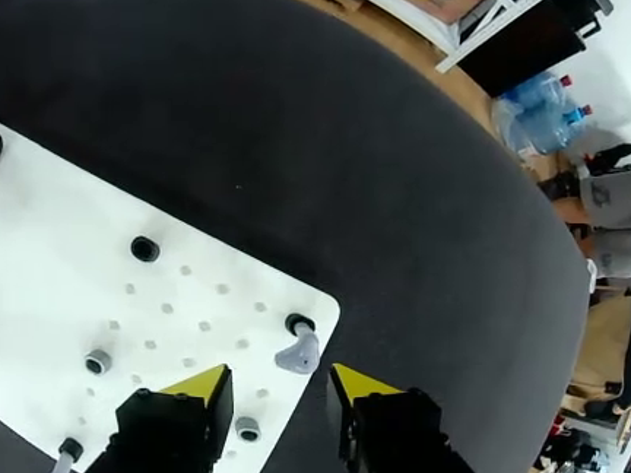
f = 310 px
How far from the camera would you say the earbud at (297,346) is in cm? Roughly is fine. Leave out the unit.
12
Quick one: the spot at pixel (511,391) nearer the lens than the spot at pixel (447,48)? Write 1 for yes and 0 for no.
1
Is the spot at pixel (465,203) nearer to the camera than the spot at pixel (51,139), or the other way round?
spot at pixel (51,139)
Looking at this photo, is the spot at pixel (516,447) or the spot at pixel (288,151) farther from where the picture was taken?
spot at pixel (516,447)
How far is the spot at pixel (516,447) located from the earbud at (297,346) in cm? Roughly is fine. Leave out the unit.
30
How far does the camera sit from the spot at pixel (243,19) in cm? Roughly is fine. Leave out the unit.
17
